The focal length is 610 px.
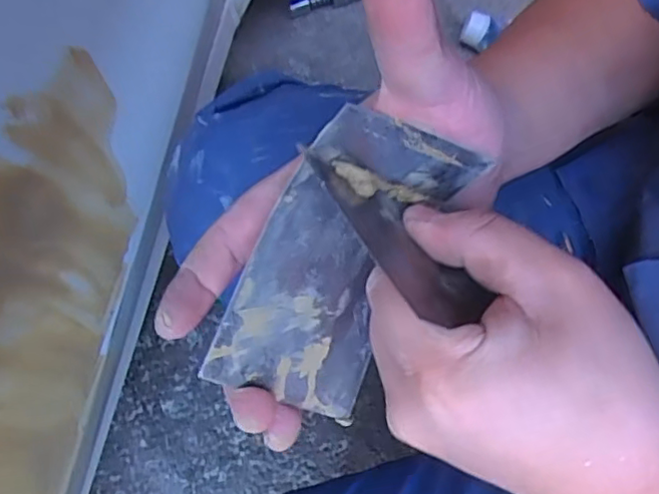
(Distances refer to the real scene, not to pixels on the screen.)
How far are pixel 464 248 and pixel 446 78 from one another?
59 mm

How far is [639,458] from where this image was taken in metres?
0.193

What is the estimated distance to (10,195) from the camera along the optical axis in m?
0.345

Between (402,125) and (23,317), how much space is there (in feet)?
0.897

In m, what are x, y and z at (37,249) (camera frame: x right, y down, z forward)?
(-0.180, 0.001, 0.379)

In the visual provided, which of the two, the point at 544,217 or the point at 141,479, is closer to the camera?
the point at 544,217

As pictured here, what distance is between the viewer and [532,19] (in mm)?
329

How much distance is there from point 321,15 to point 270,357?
29.98 inches

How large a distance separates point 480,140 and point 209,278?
0.389 feet

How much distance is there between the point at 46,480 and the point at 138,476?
14.37 inches

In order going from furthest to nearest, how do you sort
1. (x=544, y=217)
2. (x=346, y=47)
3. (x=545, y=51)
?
(x=346, y=47) > (x=544, y=217) > (x=545, y=51)

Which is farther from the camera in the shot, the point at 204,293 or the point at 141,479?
the point at 141,479

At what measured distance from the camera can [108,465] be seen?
2.472ft

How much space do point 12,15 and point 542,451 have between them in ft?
1.992

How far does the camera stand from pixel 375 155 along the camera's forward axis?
23.2 centimetres

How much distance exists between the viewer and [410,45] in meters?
0.189

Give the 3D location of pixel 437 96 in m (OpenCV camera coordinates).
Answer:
(0.039, -0.054, 0.215)

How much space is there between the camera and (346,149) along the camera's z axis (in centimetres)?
22.5

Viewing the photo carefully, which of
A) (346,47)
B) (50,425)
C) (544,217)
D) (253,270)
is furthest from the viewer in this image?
(346,47)

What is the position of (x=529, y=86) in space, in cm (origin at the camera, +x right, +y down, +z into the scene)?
(9.5, -7.6, 28.4)

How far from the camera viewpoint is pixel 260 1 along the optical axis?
82.1 centimetres

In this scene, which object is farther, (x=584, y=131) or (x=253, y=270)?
(x=584, y=131)

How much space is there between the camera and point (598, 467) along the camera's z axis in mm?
194
